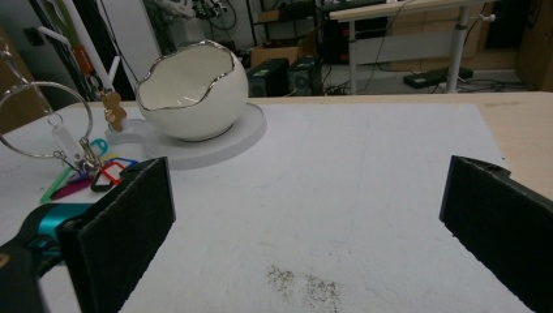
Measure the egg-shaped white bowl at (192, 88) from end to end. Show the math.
Real span: about 12.5 cm
Endpoints: (145, 117), (244, 70)
Span in the image = sqrt((244 - 145)^2 + (117 - 70)^2) = 110 px
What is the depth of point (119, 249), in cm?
6.5
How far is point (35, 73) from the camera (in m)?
1.821
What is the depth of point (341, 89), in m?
2.096
